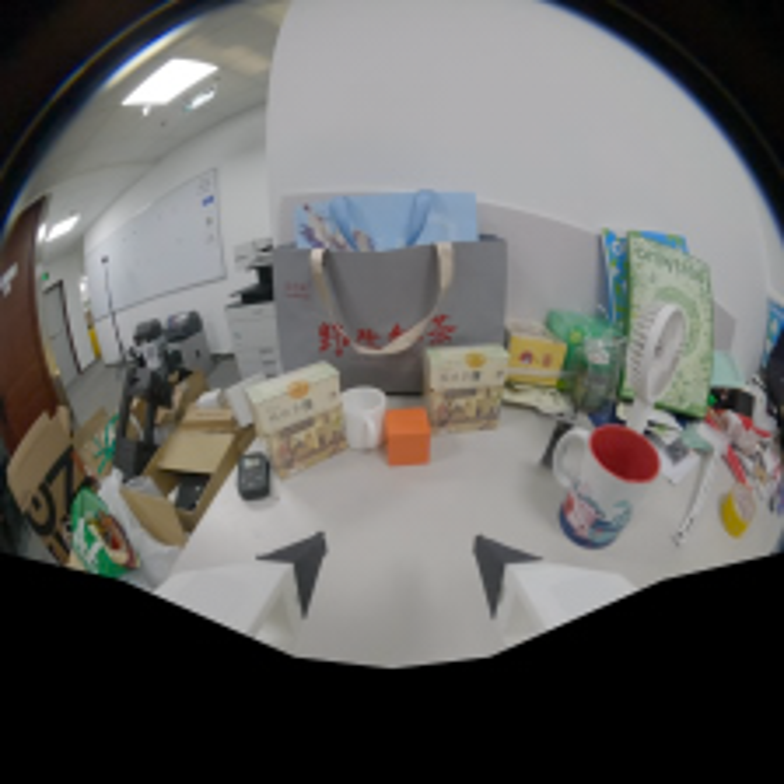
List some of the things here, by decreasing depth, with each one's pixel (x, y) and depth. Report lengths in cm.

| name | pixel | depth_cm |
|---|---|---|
| brown cardboard box | [211, 421] | 137.6 |
| brown cardboard box | [187, 449] | 126.2 |
| yellow box | [537, 358] | 42.6 |
| white mug | [362, 407] | 41.4 |
| light blue gift bag | [369, 222] | 39.5 |
| gray paper shopping bag | [372, 316] | 37.3 |
| clear glass cup | [600, 362] | 36.7 |
| beige printed box | [463, 386] | 36.1 |
| orange cube | [407, 439] | 33.5 |
| black car key | [253, 470] | 32.5 |
| beige printed box | [299, 414] | 31.7 |
| white mug | [621, 467] | 24.2 |

